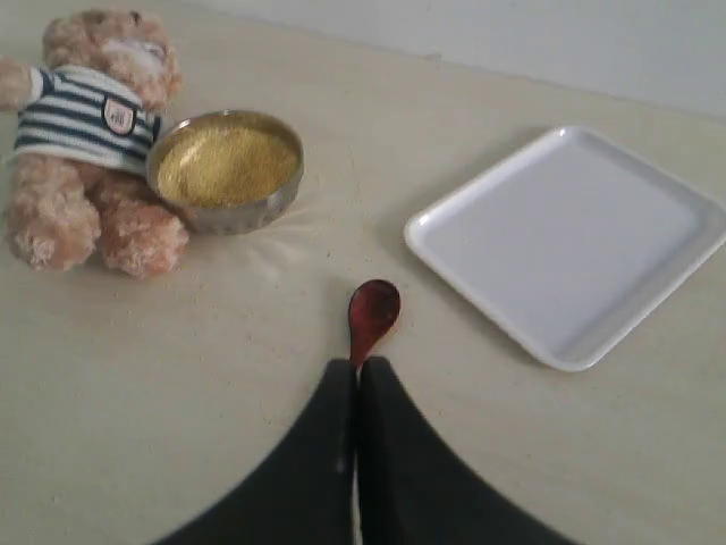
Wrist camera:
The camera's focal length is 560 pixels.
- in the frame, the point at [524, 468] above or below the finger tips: Below.
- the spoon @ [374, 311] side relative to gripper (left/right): Right.
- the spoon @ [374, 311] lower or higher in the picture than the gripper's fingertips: Higher.
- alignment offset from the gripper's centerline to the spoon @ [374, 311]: Right by 1.6 centimeters, then down by 13.6 centimeters.
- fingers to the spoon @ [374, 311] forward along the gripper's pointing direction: 30.7 centimeters.
